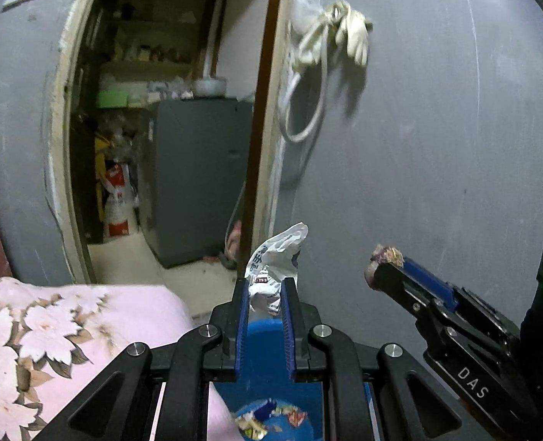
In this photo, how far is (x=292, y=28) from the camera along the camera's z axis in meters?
0.640

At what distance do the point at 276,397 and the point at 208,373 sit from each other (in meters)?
0.556

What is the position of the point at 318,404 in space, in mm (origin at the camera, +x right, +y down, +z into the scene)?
(113, 423, 416)

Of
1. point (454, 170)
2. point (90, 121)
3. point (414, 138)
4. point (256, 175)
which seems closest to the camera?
point (454, 170)

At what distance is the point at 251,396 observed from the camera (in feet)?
1.461

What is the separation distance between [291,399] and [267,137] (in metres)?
0.819

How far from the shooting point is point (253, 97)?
1146 millimetres

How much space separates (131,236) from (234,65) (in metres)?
1.320

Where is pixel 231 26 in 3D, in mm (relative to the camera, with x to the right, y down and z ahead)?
(-269, -1392, 1244)

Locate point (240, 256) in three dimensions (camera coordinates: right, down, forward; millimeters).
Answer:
(-143, 166, 1079)

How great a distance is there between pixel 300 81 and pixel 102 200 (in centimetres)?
136.8

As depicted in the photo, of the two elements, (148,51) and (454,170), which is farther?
(148,51)

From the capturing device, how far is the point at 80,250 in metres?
0.561

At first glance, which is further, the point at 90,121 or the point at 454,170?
the point at 90,121

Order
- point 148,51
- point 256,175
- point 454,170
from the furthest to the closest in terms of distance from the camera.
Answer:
1. point 148,51
2. point 256,175
3. point 454,170

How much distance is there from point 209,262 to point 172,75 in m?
1.523

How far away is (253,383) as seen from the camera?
43.9cm

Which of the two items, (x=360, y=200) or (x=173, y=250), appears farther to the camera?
(x=173, y=250)

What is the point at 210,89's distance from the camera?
1.061 m

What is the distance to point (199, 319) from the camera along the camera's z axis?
88.6 centimetres

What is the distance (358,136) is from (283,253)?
0.652 metres

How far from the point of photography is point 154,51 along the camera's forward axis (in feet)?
4.385

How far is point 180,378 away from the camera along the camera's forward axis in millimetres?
52
